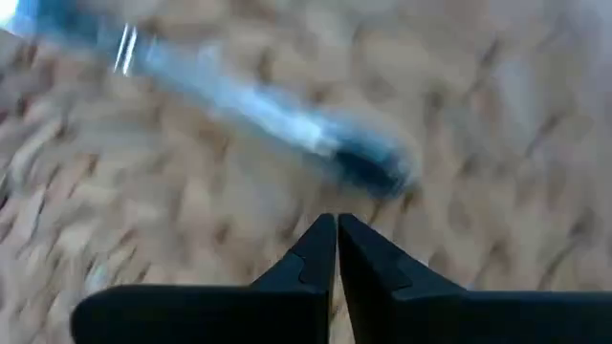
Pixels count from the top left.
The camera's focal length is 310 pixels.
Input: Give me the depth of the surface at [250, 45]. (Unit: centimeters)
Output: Looks like 12.9 centimeters.
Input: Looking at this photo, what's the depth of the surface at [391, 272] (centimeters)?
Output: Around 6.4 centimeters.
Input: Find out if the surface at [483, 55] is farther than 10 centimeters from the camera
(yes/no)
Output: yes
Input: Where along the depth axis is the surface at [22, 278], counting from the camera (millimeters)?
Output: Looks like 156 millimeters.
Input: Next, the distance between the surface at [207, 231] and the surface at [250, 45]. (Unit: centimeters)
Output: 8.4 centimeters or so.
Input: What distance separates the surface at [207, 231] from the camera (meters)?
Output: 0.142 meters, roughly.
